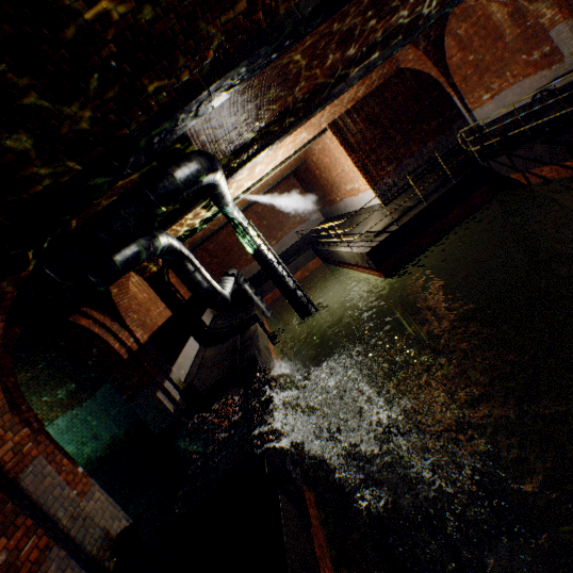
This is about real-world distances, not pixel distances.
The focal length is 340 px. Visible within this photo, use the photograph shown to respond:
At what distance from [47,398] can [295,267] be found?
15.2 m

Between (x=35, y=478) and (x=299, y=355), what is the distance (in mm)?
15578

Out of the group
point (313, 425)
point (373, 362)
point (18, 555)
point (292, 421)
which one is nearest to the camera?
point (18, 555)

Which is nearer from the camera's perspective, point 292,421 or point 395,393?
point 292,421

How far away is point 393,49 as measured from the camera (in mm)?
8509

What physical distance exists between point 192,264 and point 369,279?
8.38 m

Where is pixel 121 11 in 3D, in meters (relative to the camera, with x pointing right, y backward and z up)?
(-1.22, -2.41, 2.03)

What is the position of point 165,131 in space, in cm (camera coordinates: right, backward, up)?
(-135, -371, 173)

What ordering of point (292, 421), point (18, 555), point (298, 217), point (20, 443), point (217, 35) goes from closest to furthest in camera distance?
1. point (217, 35)
2. point (18, 555)
3. point (20, 443)
4. point (292, 421)
5. point (298, 217)

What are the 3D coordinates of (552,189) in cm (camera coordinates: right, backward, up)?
(731, -958, 269)

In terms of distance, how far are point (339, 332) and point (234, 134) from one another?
15.7 meters

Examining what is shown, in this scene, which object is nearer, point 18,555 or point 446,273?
point 18,555

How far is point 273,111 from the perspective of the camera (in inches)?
290

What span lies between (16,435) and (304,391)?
9.72 meters

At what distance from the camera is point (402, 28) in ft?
26.5

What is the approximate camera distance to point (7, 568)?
346 cm

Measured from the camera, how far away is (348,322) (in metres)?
20.9

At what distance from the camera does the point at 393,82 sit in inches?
528

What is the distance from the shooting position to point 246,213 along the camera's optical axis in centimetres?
2313

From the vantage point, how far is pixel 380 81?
13173 millimetres

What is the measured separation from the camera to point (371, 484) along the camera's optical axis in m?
9.62

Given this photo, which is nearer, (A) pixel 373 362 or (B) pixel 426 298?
(B) pixel 426 298

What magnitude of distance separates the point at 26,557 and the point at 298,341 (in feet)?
61.9
